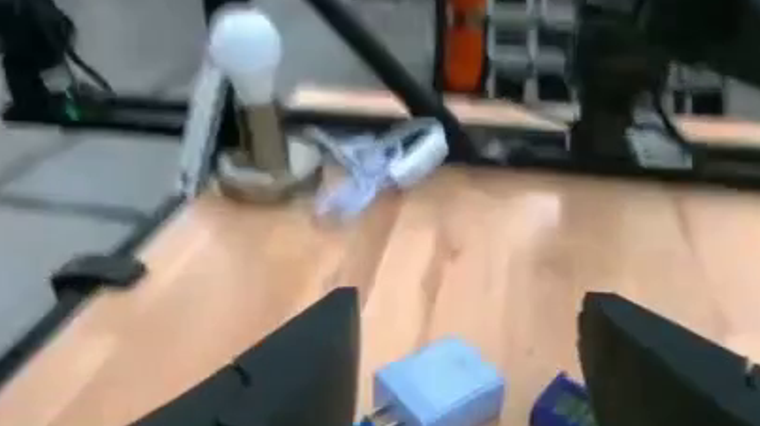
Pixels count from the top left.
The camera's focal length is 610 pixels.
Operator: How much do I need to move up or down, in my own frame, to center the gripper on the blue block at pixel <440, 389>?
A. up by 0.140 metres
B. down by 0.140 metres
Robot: B.
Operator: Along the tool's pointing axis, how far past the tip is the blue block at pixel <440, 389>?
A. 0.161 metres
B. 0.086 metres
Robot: A.
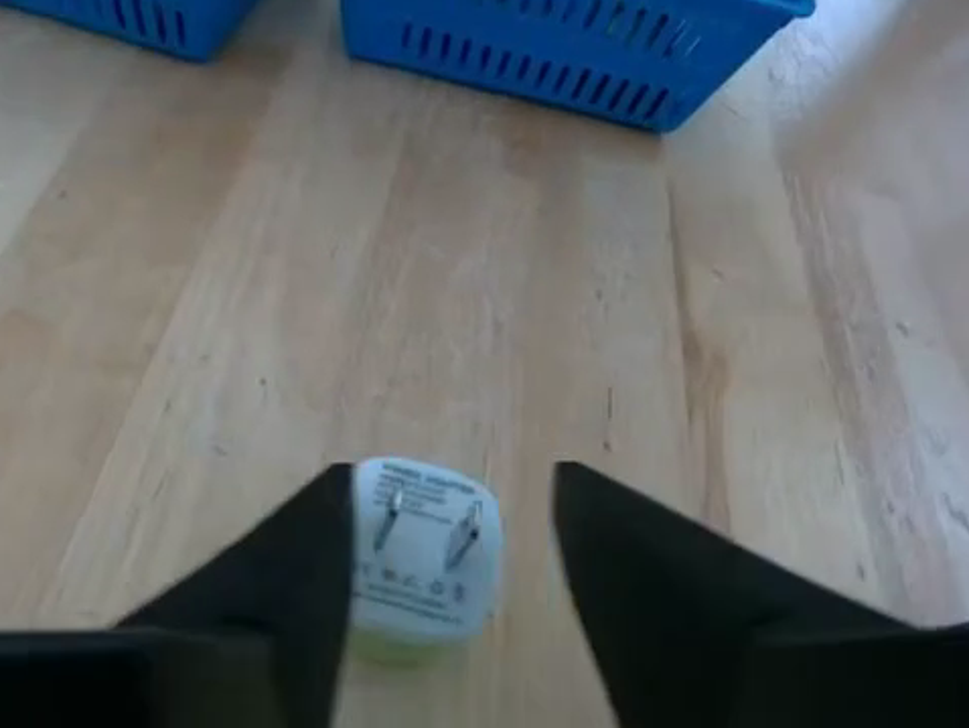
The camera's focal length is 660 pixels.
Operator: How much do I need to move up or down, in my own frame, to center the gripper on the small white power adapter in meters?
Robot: Down by 0.007 metres
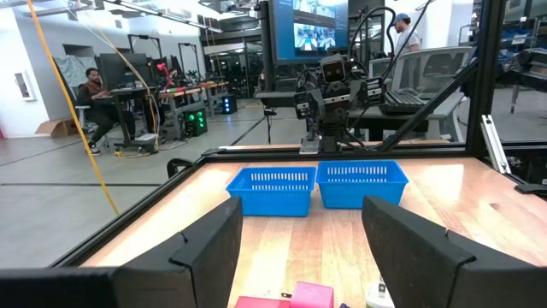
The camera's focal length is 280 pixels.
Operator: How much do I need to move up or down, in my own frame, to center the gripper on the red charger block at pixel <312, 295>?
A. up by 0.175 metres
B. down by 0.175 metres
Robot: B.
